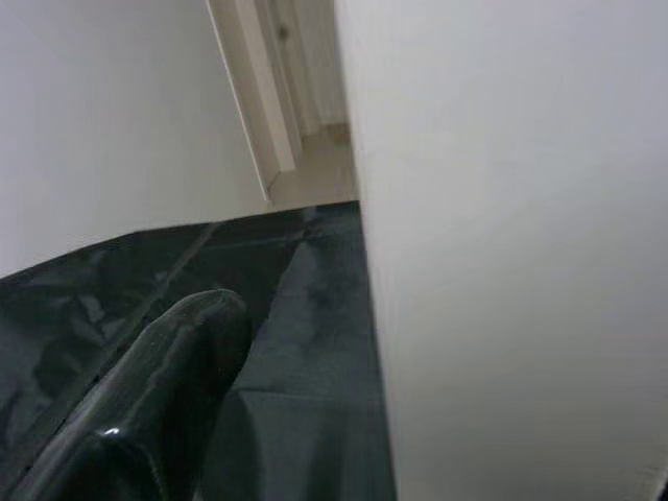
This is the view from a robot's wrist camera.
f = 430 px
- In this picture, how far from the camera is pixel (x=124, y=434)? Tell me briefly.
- I'd estimate 5.7 centimetres.
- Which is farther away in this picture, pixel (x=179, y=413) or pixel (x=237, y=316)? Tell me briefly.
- The more distant is pixel (x=237, y=316).
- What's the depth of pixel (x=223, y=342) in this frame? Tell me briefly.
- Estimated at 8.4 centimetres.
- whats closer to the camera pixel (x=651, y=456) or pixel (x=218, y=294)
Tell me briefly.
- Pixel (x=651, y=456) is nearer.
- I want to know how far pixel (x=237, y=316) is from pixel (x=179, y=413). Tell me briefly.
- Somewhere around 2.8 centimetres.
